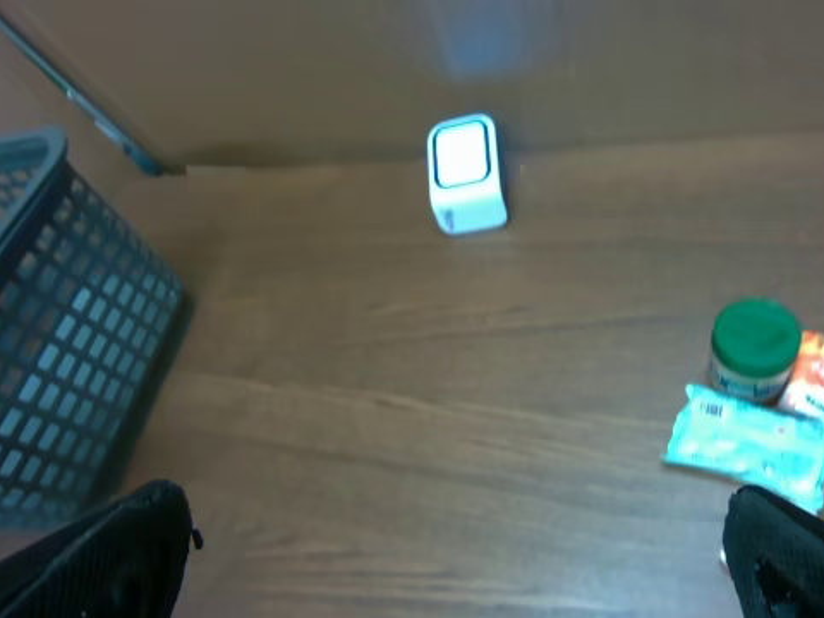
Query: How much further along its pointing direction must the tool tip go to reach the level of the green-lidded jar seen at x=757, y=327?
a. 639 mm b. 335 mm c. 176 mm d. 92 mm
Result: b
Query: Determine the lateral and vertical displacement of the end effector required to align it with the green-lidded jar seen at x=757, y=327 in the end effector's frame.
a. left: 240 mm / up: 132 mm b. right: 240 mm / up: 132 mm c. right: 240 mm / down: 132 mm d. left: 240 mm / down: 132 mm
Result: c
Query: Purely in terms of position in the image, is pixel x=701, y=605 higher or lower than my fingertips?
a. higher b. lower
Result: b
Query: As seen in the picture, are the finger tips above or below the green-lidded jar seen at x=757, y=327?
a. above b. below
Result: b
